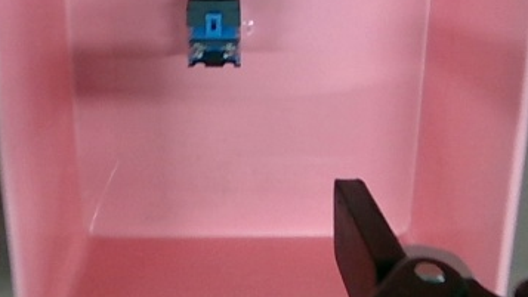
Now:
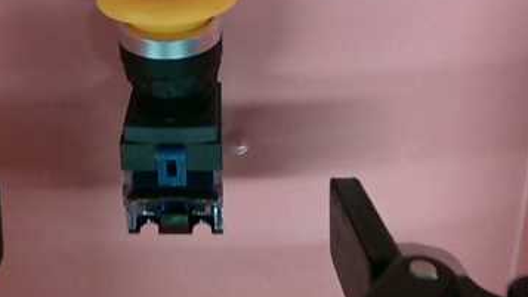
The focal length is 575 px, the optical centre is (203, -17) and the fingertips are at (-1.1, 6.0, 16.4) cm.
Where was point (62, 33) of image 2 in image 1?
out of view
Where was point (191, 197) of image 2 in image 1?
[223, 43]
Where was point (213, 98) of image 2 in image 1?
out of view
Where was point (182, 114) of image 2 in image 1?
out of view
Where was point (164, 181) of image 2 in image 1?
[210, 32]
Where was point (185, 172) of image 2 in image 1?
[221, 27]
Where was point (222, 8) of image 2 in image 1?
out of view
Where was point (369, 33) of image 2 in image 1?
out of view
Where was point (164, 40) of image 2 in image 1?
out of view
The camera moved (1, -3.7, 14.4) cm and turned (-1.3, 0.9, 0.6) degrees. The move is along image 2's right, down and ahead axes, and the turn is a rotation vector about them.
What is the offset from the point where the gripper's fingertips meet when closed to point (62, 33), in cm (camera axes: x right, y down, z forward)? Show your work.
Match in image 1: out of view, so can't triangulate
Estimated depth ≈ 19.2 cm
Right of the camera = (x - centre x) · depth / focal length = (62 - 203) · 19.2 / 575 = -4.7 cm
Down from the camera = (y - centre y) · depth / focal length = (33 - (-17)) · 19.2 / 575 = 1.7 cm
Offset = (right, down, depth) - fingertips = (-4.7, 1.7, 19.2) - (-1.1, 6.0, 16.4) = (-3.6, -4.3, 2.8) cm
Between the fingers? no
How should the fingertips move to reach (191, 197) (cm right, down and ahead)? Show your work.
Match in image 1: (223, 43)
Lens distortion: small
Corrected for the turn = (223, 43) rotated by (1.3, -0.9, -0.6) degrees = (214, 30)
Shift in y = 30 - 197 = -167 px
Pixels from centre = 30 - (-17) = 47 px
Depth = (focal length · move down - pixels from centre · move ahead) / shift = (575 · (-3.7) - 47 · 14.4) / (-167) = (-2127.5 - 676.8) / (-167) = -2804.3 / (-167) = 16.8 cm
Right of the camera = (x - centre x) · depth / focal length = (191 - 203) · 16.8 / 575 = -0.4 cm
Down from the camera = (y - centre y) · depth / focal length = (197 - (-17)) · 16.8 / 575 = 6.3 cm
Offset = (right, down, depth) - fingertips = (-0.4, 6.3, 16.8) - (-1.1, 6.0, 16.4) = (0.7, 0.3, 0.4) cm
Between the fingers? yes
